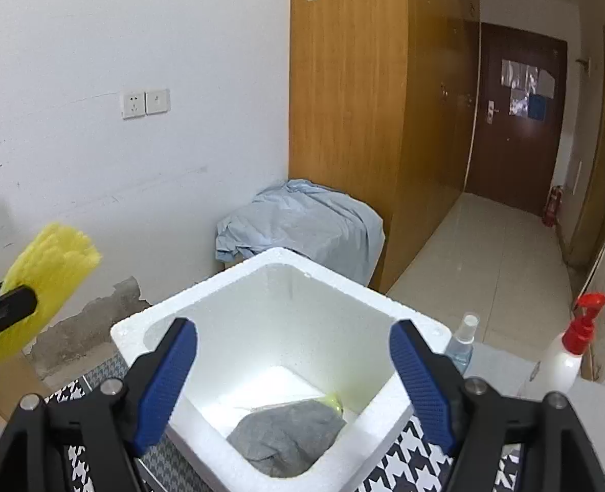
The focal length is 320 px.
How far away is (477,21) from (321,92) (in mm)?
2536

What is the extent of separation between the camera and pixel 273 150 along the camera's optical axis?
146.6cm

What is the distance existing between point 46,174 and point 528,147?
153.27 inches

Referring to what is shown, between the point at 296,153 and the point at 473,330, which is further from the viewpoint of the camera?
the point at 296,153

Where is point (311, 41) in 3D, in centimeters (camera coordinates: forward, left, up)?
(121.4, -4.7, 93.3)

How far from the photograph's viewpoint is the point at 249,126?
1285mm

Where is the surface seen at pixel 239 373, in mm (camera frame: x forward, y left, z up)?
(301, 64, -132)

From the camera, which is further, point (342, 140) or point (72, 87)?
point (342, 140)

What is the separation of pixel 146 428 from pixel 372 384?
219mm

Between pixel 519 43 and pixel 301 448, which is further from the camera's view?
pixel 519 43

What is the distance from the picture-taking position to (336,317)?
0.254 meters

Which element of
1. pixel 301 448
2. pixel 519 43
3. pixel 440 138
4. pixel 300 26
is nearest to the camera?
pixel 301 448

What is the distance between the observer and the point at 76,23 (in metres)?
0.560

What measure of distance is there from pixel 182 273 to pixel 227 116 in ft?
2.221

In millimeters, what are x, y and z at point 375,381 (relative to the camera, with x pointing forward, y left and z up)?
(242, -61, -113)

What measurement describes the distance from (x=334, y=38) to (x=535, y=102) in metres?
2.748

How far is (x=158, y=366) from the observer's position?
81 mm

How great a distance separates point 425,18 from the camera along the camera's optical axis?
1070 millimetres

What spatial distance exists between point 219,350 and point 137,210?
36.13 inches

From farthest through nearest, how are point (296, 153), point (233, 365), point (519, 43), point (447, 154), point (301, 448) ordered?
point (519, 43)
point (447, 154)
point (296, 153)
point (233, 365)
point (301, 448)

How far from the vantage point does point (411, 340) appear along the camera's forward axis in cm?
9.5

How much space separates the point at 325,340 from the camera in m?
0.271

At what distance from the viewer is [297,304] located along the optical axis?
283 mm
